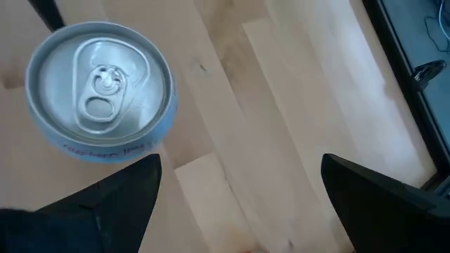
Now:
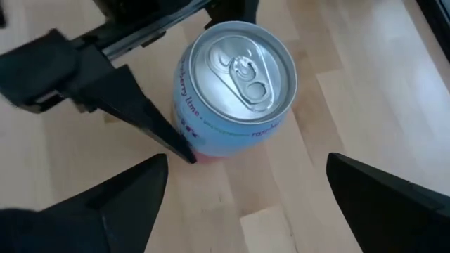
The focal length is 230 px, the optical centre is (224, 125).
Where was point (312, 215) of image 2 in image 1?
[245, 158]
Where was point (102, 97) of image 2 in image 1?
moved
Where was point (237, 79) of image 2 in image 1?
moved
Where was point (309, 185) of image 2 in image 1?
[240, 132]
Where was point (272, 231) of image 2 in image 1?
[207, 177]
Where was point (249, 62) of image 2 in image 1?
moved
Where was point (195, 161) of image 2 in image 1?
moved
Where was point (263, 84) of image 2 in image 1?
moved
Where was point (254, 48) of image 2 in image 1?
moved
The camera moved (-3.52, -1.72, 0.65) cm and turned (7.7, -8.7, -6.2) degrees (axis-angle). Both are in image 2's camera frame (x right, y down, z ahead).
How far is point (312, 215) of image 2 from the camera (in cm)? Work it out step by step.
Same point in image 1: (245, 158)
Lens distortion: small
Without the rotation = (245, 158) rotated by (-7.7, 8.7, 6.2) degrees = (276, 196)
Disparity in x = 276 - 312 = -36 px
Pixels from centre = 276 - 224 = 52 px
Depth = (focal length * move right - pixels from centre * move ahead) / disparity = (230 * (-3.52) - 52 * 0.65) / (-36) = (-809.6 - 33.8) / (-36) = -843.4 / (-36) = 23.4 cm
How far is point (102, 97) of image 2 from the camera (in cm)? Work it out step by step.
Same point in image 1: it moved, so can't triangulate
Depth by eye ~ 11.4 cm
